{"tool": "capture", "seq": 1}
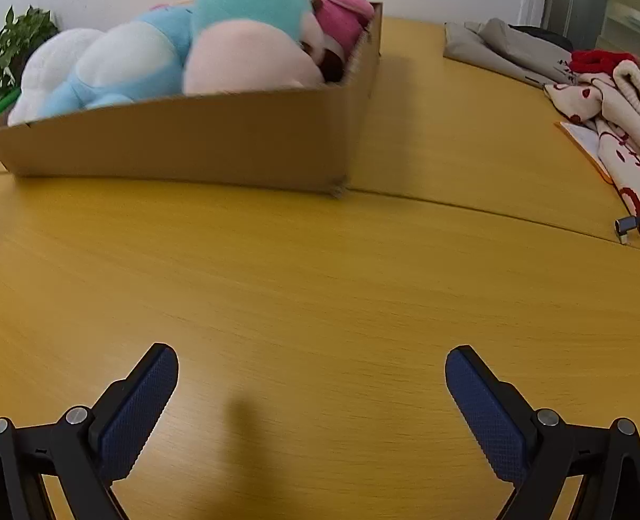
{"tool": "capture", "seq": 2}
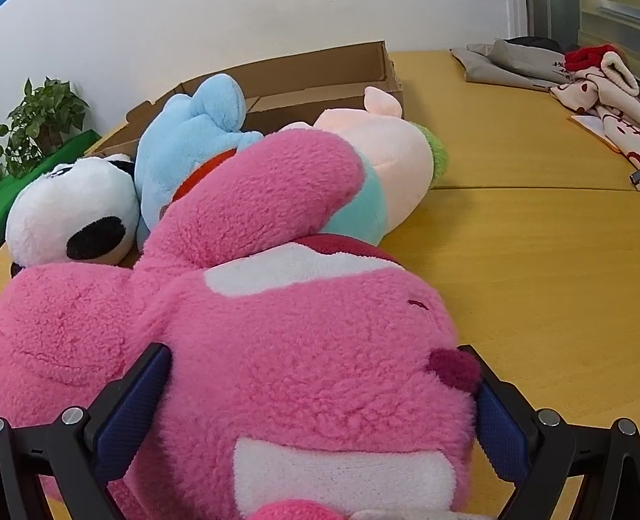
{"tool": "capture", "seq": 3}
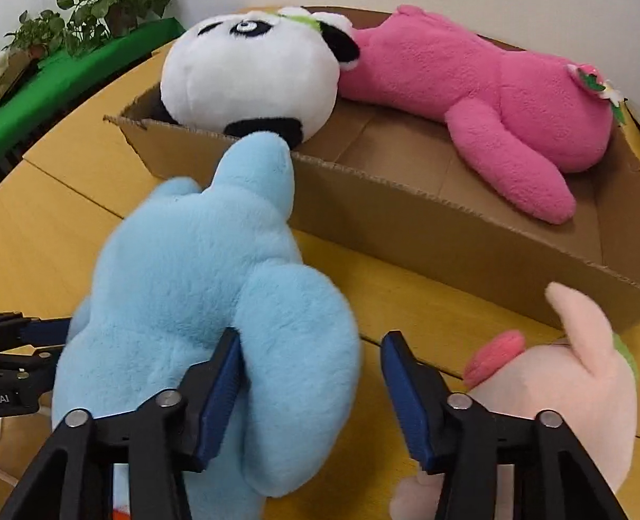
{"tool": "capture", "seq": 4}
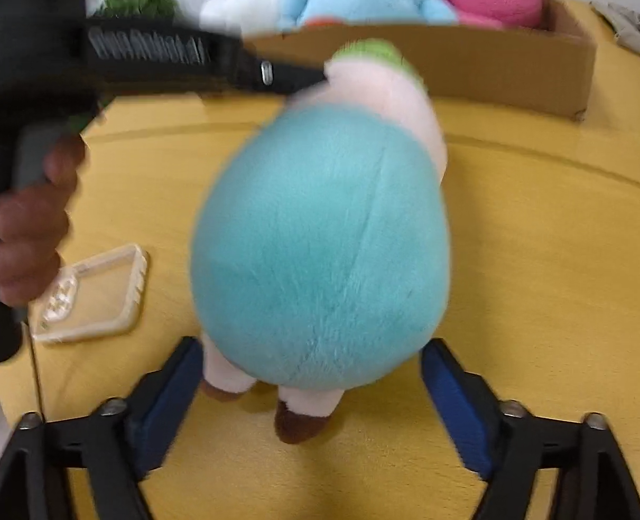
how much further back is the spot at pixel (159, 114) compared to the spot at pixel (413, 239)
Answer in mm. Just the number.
320
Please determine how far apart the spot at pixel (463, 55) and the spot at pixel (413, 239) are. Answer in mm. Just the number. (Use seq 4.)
195
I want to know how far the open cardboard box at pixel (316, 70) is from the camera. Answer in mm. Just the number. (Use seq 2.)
545
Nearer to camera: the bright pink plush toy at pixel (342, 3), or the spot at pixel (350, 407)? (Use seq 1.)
spot at pixel (350, 407)
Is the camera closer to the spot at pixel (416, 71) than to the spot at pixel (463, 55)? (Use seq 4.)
No.
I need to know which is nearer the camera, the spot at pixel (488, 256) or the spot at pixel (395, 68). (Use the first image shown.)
spot at pixel (488, 256)
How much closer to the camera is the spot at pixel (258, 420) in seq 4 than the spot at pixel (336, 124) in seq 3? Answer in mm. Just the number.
151
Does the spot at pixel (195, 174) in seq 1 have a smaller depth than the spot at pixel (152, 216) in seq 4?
Yes.
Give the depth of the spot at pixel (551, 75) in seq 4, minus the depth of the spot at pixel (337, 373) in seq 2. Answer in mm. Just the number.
81
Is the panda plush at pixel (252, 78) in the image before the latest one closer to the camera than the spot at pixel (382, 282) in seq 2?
No.
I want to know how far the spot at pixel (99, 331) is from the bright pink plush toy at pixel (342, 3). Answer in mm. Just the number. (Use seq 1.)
342
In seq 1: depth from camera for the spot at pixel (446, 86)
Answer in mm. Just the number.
341
